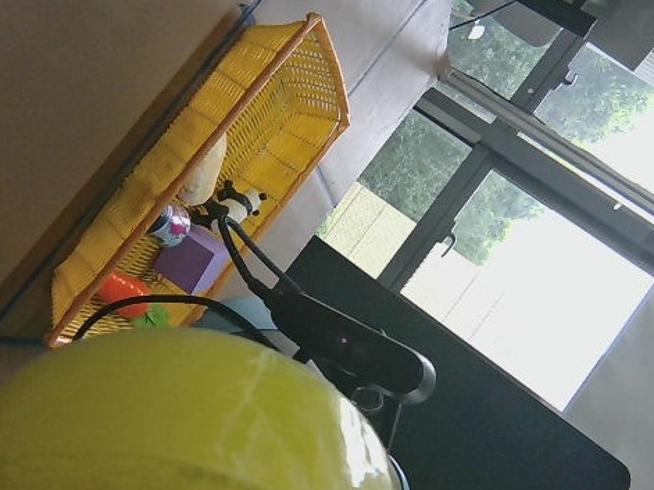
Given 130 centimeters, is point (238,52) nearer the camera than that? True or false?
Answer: true
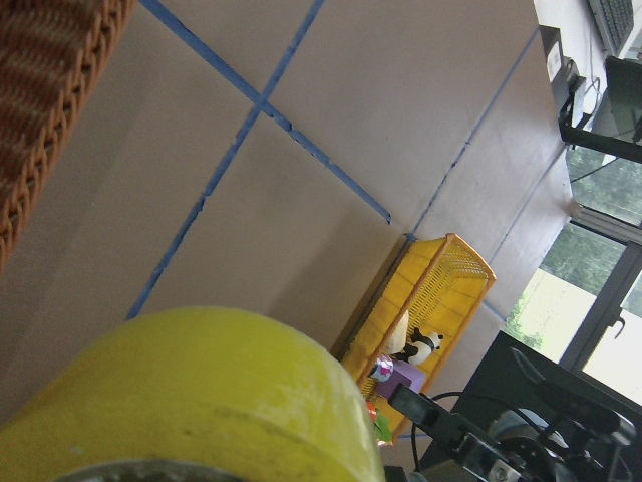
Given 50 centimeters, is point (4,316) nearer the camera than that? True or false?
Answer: true
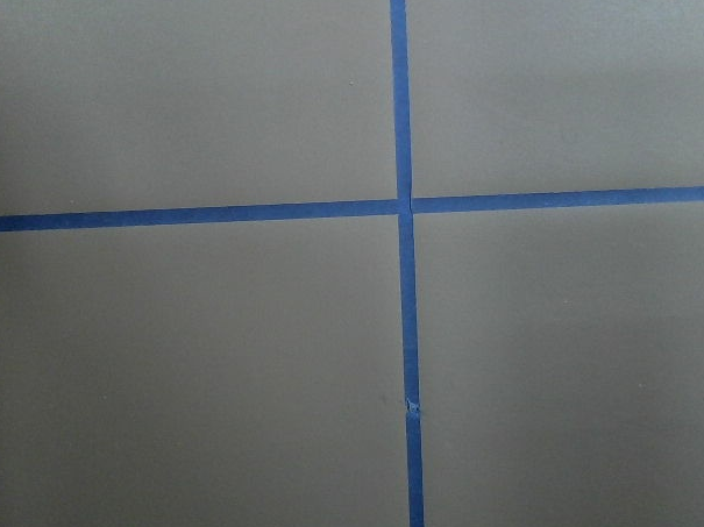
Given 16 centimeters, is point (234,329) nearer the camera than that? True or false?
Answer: false
